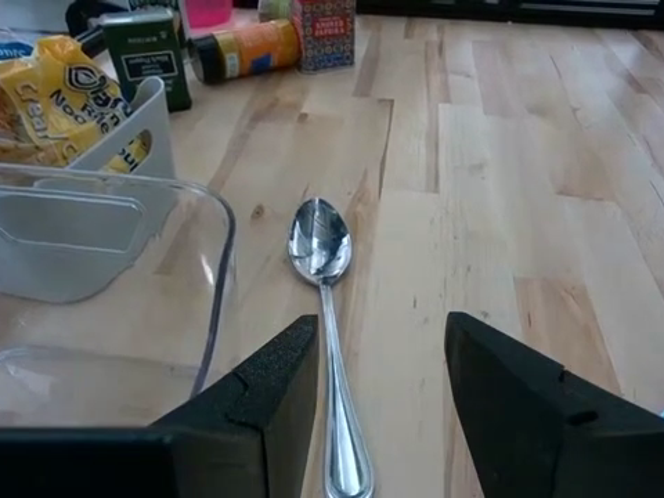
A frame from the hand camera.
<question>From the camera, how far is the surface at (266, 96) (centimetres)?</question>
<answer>45.3</answer>
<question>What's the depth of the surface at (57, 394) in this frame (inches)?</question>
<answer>8.5</answer>
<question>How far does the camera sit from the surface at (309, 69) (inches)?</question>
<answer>19.5</answer>
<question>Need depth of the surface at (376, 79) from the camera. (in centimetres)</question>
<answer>48.4</answer>
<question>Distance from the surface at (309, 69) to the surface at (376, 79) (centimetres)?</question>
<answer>7.6</answer>
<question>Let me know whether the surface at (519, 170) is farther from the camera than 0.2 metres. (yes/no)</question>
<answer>yes</answer>
